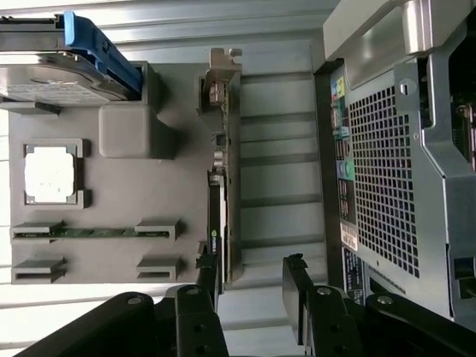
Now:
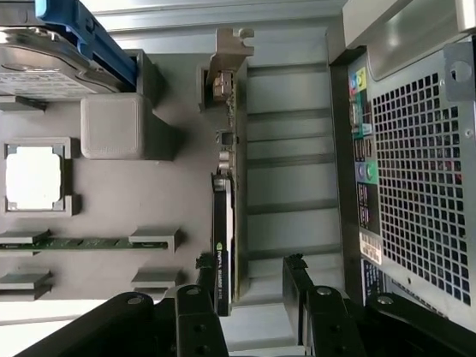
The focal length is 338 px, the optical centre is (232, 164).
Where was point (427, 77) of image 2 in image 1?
[388, 88]
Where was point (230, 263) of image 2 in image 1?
[223, 248]
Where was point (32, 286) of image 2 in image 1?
[49, 270]
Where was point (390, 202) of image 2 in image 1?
[363, 195]
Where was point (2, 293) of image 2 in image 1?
[23, 276]
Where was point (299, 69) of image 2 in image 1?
[287, 77]
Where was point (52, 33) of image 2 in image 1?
[76, 55]
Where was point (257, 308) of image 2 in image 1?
[249, 292]
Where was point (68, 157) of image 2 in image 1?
[80, 156]
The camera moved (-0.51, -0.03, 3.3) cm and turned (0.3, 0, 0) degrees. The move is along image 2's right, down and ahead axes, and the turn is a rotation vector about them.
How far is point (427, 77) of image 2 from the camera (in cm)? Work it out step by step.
In image 1: (388, 88)
Lens distortion: small
Corrected for the turn = (388, 88) rotated by (-0.3, 0, 0) degrees = (388, 90)
Parallax in x = 388 - 427 = -39 px
Pixels from centre = 388 - 232 = 156 px
Depth = (focal length * move right - pixels from centre * move ahead) / parallax = (338 * (-0.51) - 156 * 3.3) / (-39) = (-172.38 - 514.8) / (-39) = -687.18 / (-39) = 17.6 cm
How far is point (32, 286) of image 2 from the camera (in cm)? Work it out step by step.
In image 1: (49, 270)
Lens distortion: small
Corrected for the turn = (49, 270) rotated by (-0.3, 0, 0) degrees = (49, 272)
Parallax in x = 49 - 32 = 17 px
Pixels from centre = 49 - 232 = -183 px
Depth = (focal length * move right - pixels from centre * move ahead) / parallax = (338 * (-0.51) - (-183) * 3.3) / 17 = (-172.38 - (-603.9)) / 17 = 431.52 / 17 = 25.4 cm
